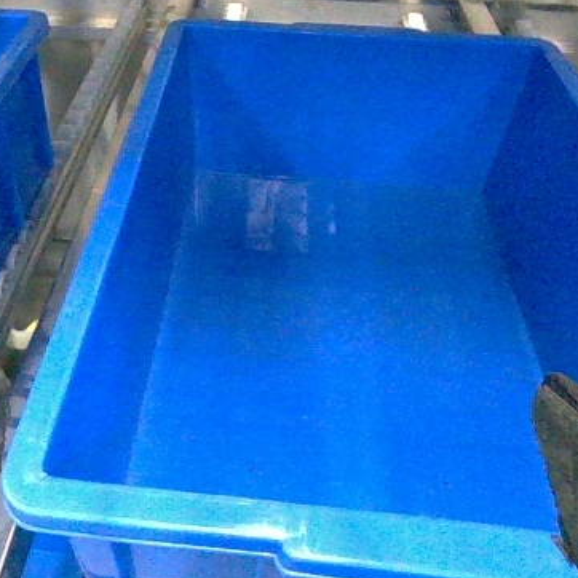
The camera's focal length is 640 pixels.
Query: Approach-axis distance from fingertips to the empty large blue bin seen at (93, 337), please.
Result: 7.8 inches.
Query: The gripper needs to line up with the empty large blue bin seen at (93, 337); what side-to-side move does that take?
Result: Left by 2.7 inches.
